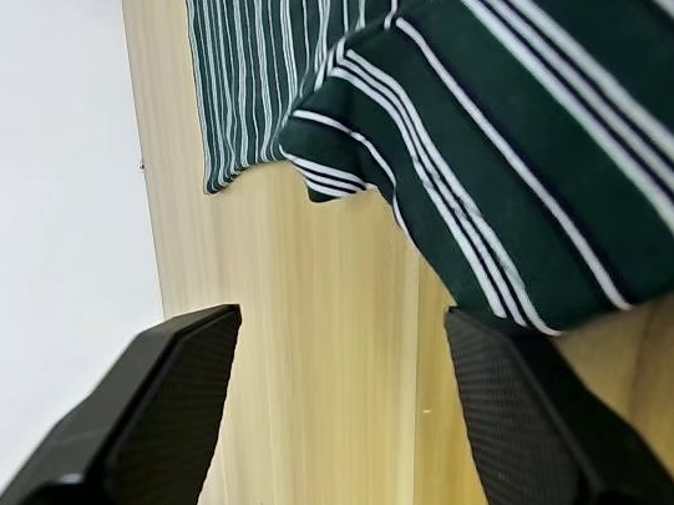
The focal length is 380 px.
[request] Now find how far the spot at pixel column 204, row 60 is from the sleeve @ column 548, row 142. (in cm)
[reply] Looks like 28.9 centimetres.
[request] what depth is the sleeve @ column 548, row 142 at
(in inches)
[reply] The camera is 3.5 inches from the sleeve @ column 548, row 142.
